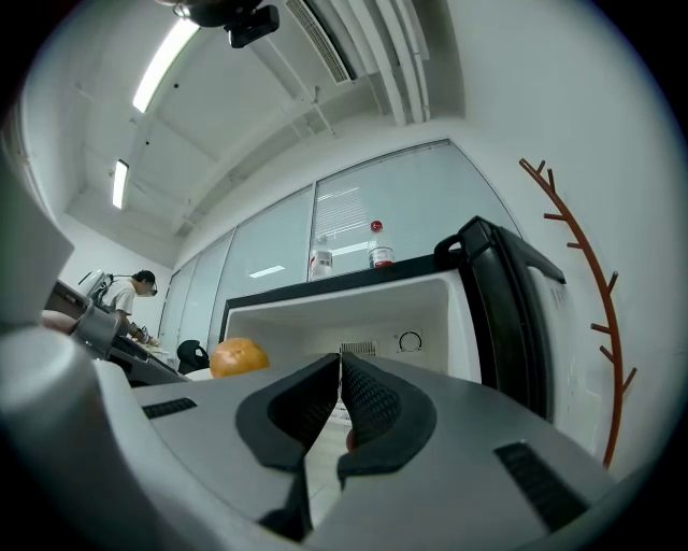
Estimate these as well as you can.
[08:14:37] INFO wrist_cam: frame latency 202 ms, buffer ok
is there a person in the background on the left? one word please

yes

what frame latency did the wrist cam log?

202 ms

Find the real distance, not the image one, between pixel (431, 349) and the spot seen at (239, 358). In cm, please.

33.0 centimetres.

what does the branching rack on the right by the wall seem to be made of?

it looks like it's made of reddish-brown wood.

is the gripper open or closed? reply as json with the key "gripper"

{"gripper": "closed"}

